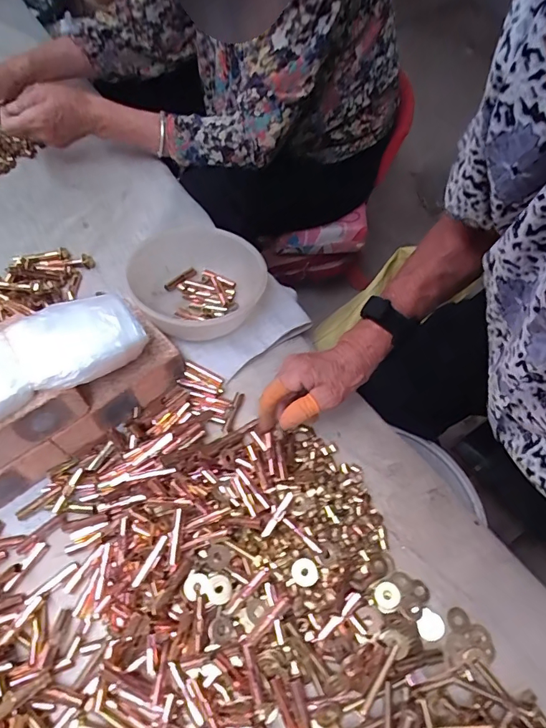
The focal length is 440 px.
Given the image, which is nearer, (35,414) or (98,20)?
(35,414)

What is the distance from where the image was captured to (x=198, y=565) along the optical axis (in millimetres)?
408

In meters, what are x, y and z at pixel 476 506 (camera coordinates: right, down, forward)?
(0.300, 0.210, 0.649)

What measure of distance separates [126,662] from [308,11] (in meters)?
0.784

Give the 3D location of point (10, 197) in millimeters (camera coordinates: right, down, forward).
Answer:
(-397, -252, 667)

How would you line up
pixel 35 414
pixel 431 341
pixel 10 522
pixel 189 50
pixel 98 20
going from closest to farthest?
pixel 35 414, pixel 10 522, pixel 431 341, pixel 98 20, pixel 189 50

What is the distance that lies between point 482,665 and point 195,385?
38.2 centimetres

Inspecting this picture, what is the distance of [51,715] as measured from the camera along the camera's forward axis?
1.177 feet

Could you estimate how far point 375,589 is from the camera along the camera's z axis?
16.25 inches

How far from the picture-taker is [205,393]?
501 millimetres

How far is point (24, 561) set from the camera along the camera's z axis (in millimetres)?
408

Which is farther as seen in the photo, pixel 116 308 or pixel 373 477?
pixel 373 477

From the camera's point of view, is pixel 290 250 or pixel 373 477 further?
pixel 290 250

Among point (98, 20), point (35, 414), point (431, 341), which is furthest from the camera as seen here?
point (98, 20)

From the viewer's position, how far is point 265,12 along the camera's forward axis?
727 mm

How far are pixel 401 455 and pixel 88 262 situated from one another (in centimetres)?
47.7

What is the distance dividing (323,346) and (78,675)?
75.1 centimetres

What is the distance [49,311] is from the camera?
0.409 metres

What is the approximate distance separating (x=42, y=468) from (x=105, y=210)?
402mm

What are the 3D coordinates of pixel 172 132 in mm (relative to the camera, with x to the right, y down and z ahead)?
(-154, -354, 674)

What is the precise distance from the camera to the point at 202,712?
1.167ft

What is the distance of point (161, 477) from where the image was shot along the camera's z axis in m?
0.446

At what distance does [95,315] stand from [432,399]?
516 millimetres
